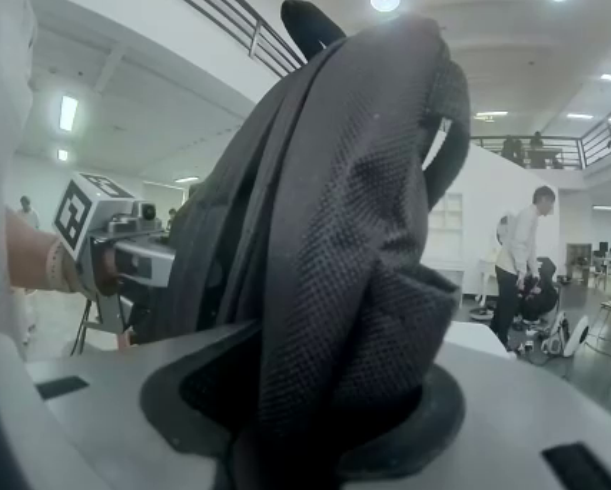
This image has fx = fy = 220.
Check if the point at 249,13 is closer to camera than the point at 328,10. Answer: Yes.
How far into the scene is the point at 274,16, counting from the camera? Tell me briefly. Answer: 1.87 meters.
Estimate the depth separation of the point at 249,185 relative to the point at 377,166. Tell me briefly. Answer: By about 0.04 meters.
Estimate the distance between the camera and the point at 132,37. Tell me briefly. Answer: Roughly 0.81 meters.
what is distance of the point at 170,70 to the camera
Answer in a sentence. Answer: It's about 1.31 meters away.
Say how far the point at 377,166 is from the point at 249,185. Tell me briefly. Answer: Looks like 0.07 meters.
